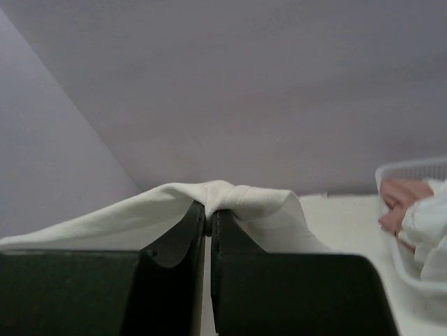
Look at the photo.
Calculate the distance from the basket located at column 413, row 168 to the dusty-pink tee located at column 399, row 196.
0.169 meters
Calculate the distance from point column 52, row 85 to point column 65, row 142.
0.191 meters
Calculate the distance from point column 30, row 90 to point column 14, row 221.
0.401 meters
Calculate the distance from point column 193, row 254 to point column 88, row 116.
1.042 meters
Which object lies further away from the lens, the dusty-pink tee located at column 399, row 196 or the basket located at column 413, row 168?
The basket
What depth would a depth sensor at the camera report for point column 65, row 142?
0.925 meters
